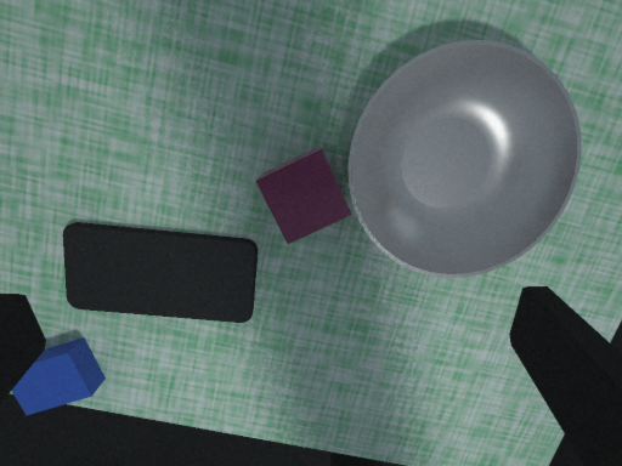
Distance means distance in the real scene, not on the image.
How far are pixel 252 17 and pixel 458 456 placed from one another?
0.451 metres

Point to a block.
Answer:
(303, 194)

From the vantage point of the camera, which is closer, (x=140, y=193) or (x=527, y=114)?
(x=527, y=114)

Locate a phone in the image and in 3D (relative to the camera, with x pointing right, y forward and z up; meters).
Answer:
(159, 272), at (-0.128, 0.322, -0.033)

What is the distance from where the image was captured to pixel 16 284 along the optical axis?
329 mm

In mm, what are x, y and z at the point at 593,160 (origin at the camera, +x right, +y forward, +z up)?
(235, 317, 60)

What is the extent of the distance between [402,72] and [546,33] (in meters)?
0.129

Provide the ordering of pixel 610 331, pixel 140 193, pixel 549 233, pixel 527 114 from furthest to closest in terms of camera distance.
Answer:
1. pixel 610 331
2. pixel 549 233
3. pixel 140 193
4. pixel 527 114

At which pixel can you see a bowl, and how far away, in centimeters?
[464,158], 30.9 centimeters

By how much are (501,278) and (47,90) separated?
40.3 centimetres

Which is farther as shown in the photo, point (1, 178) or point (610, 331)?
point (610, 331)

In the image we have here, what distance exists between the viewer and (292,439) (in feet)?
1.248

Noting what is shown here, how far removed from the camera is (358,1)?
11.05 inches

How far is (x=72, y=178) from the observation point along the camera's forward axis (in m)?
0.307

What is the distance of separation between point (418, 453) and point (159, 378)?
0.884ft

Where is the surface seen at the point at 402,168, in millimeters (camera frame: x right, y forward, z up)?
(75, 309, 53)

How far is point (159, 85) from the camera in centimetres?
29.1

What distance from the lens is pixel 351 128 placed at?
30.4cm

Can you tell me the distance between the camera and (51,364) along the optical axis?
0.322 meters

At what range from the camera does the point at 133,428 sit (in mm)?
1314
